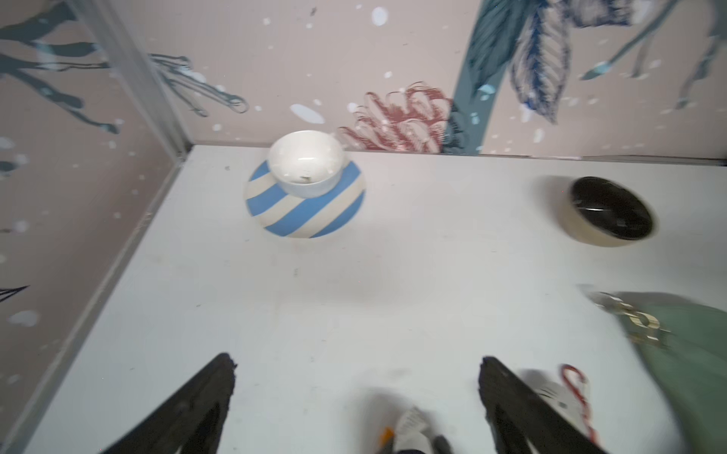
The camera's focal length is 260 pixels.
what sideways move puts the gripper in line with the blue-striped plate at [294, 216], in mm? Answer in JSON. Positive means right.

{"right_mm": -104}

How deep is the blue-striped plate at [294, 216] relative to the fingertips, in the gripper's pointing direction, in mm? Answer in JSON.

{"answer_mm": 309}

